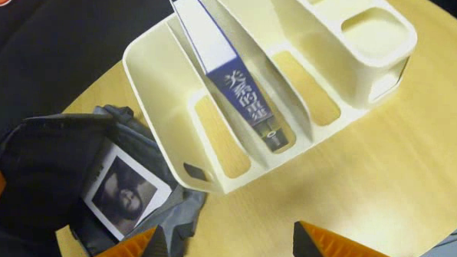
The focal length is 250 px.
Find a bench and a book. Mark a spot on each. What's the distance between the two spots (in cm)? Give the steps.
Bench: at (416, 156), depth ~ 27.0 cm
Book: at (239, 81), depth ~ 19.4 cm
Difference across the image ~ 28.6 cm
Depth difference = 27.0 - 19.4 = 7.6 cm
Straight-line distance = sqrt(difference across the image**2 + depth difference**2) = sqrt(28.6**2 + 7.6**2) = 29.6 cm
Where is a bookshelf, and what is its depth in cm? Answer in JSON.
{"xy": [156, 79], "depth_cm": 39.1}
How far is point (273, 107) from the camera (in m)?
0.403
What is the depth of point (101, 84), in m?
0.675
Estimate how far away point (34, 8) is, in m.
0.359
